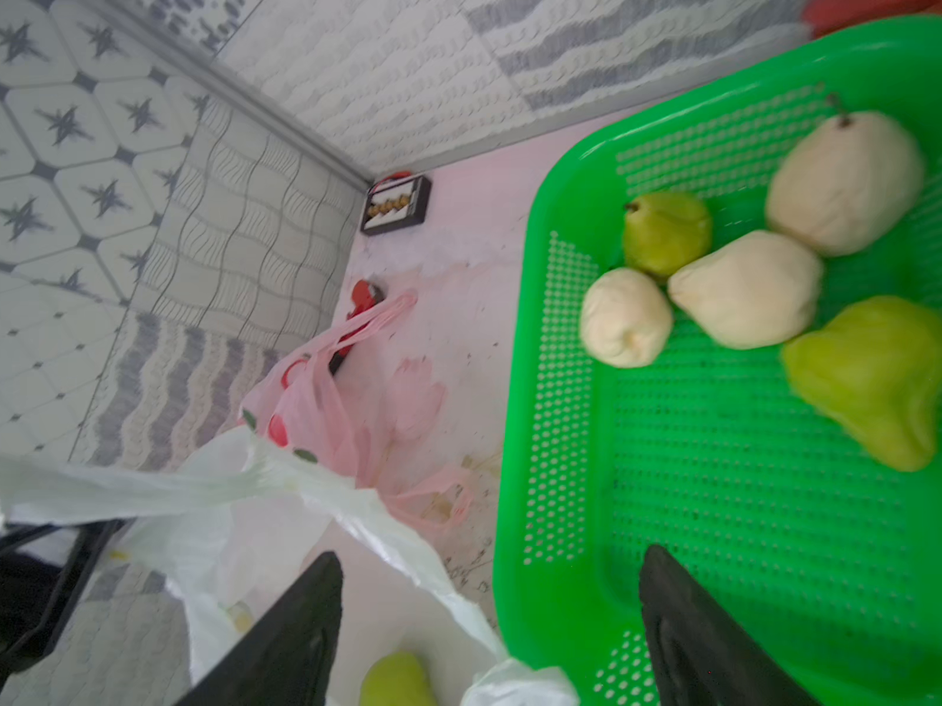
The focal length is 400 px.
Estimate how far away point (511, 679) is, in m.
0.162
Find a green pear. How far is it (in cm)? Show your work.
Location: (398, 679)
Endpoints: (365, 678), (429, 678)
Size in pixels = 429 - 365 = 64 px
True size ~ 6.2 cm
Depth = focal length * true size / size in pixels = 400 * 6.2 / 64 = 38.8 cm
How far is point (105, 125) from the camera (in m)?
0.498
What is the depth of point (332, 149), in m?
0.697
